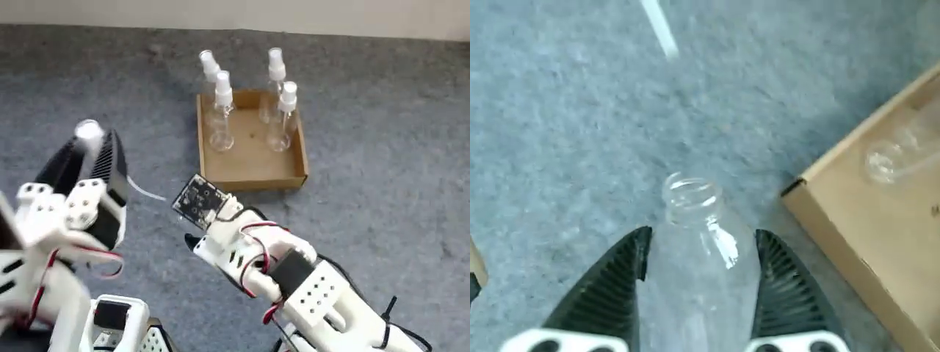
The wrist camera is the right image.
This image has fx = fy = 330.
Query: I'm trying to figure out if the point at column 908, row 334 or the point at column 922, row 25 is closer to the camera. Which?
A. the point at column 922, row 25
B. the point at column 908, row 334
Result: B
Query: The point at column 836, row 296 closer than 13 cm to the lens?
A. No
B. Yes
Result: A
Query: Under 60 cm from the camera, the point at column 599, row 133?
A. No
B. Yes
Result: B
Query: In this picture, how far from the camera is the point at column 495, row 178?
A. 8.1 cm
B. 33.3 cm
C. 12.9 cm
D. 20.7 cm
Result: D
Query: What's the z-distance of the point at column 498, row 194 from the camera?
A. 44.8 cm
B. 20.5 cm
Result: B
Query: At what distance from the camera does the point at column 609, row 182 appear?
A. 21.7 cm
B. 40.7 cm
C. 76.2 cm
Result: A
